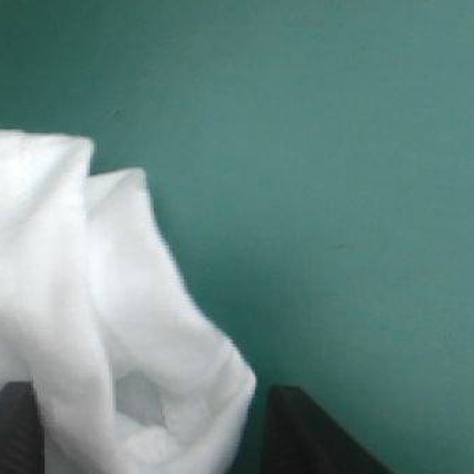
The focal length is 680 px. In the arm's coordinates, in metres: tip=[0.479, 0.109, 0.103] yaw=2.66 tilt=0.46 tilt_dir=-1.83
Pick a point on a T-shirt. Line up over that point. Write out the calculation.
T-shirt: pixel (147, 412)
Spot straight below the gripper: (155, 428)
Error right in the picture ≈ -0.002 m
Error up in the picture ≈ 0.002 m
Picture right, in the arm's axes = (cos(yaw), sin(yaw)) = (cos(2.66), sin(2.66)) = (-0.886, 0.463)
Picture up, in the arm's axes = (-sin(yaw), cos(yaw)) = (-0.463, -0.886)
Move = error right · picture right + error up · picture up = -0.002 · (-0.886, 0.463) + 0.002 · (-0.463, -0.886) = (0.001, -0.003) m
Goal = tip + move = (0.479, 0.109) + (0.001, -0.003) = (0.480, 0.106) m
Distance to move = √(0.001² + (-0.003)²) = 0.003 m
Lined up already (within 0.02 m)? 0.003 < 0.02, so yes
